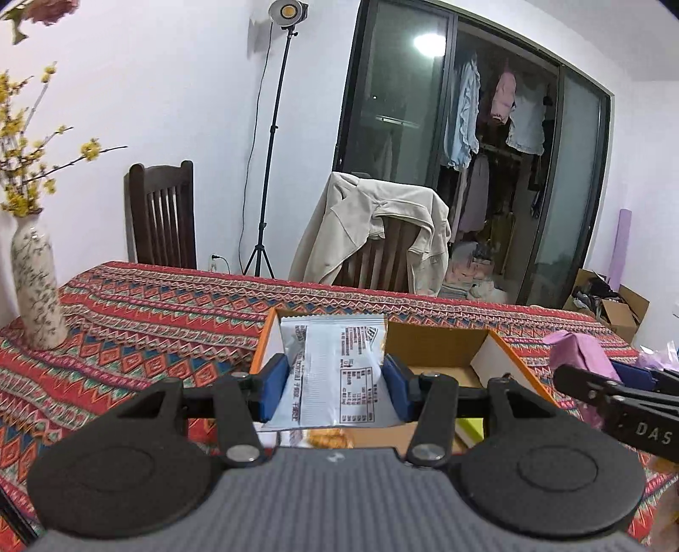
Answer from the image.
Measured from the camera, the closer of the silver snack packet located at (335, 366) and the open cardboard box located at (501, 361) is the silver snack packet.
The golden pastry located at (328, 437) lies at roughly 10.9 inches from the camera.
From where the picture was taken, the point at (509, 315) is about 27.1 inches away.
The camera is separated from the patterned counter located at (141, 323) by 16.9 inches.
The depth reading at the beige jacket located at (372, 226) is 47.0 inches.
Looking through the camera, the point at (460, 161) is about 93.3 inches away.
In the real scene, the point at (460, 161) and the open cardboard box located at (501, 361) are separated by 94.9 inches, point to point.
